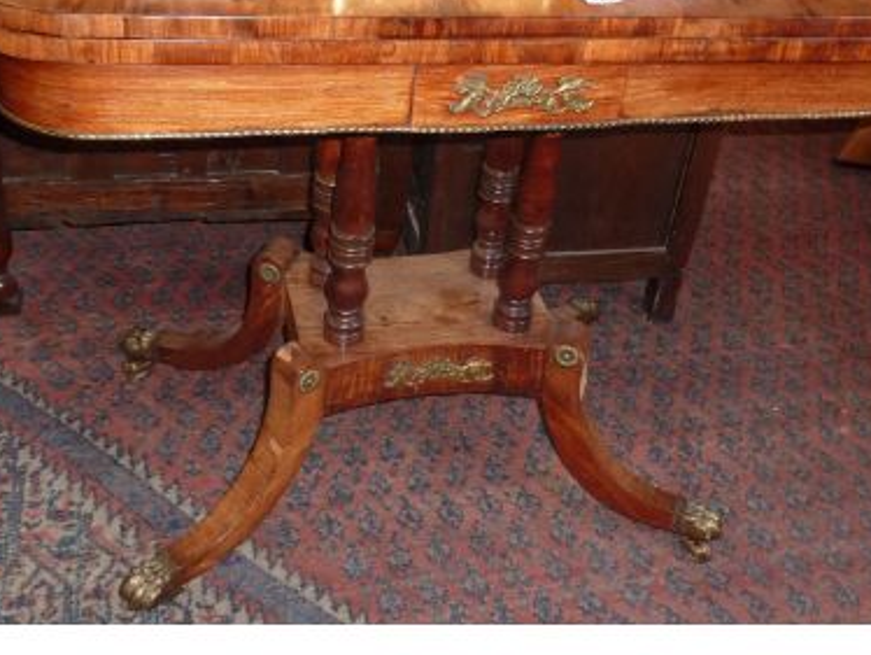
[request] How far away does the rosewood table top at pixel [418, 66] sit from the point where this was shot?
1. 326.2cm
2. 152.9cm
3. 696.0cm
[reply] 2
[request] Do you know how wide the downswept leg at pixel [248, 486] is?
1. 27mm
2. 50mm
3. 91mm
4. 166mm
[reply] 2
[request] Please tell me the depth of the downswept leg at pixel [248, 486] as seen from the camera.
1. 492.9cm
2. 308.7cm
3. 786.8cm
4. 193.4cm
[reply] 4
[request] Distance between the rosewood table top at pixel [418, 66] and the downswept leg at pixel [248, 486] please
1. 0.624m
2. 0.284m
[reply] 1
